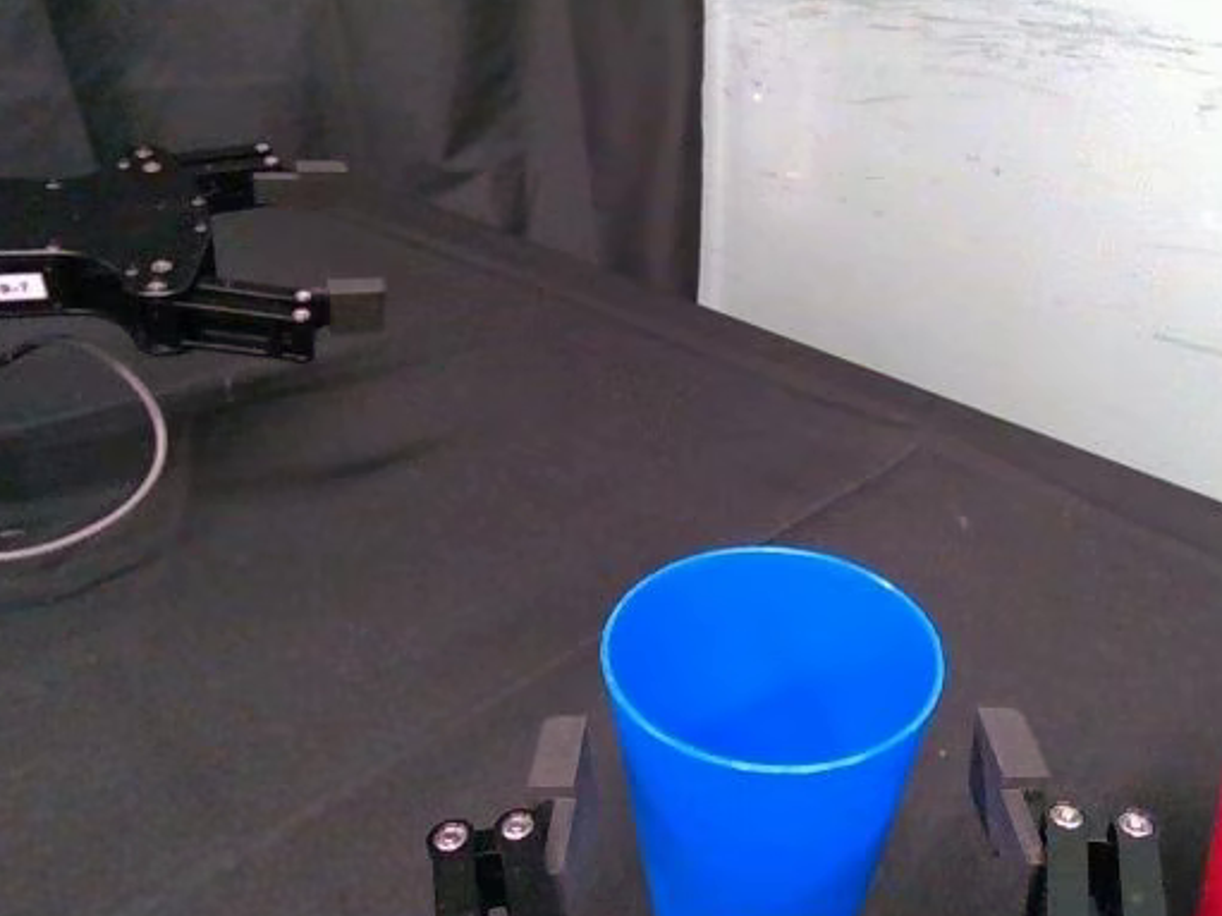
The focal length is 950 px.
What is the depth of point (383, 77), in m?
0.757
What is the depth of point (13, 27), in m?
0.611
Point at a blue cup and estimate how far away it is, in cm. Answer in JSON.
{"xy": [773, 673], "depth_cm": 21.7}
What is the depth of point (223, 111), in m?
0.710
